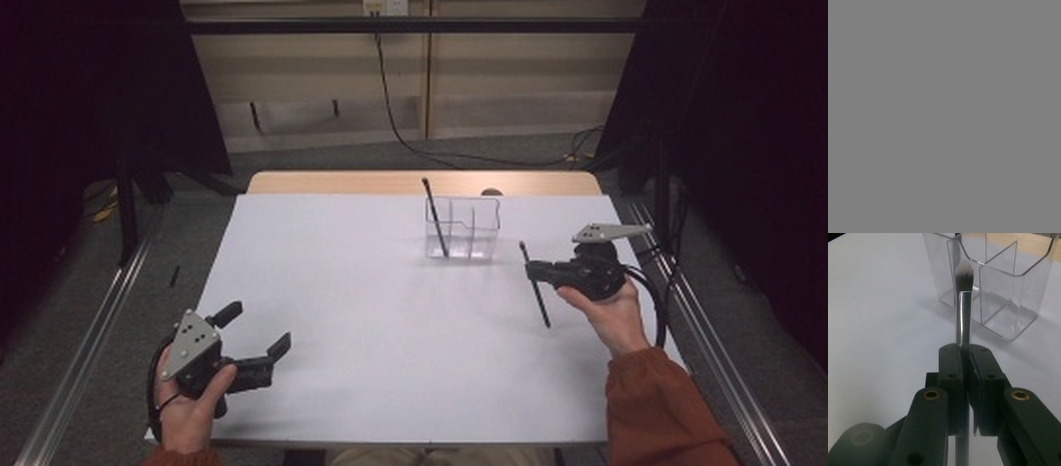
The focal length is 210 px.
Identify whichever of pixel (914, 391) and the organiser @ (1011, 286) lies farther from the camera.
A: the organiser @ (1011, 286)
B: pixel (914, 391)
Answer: B
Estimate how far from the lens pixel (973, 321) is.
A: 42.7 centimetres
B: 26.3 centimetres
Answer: B
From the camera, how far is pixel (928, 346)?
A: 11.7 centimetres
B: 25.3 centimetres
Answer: B
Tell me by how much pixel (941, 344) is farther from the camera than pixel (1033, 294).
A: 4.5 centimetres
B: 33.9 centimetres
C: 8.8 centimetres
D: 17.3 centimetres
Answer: A
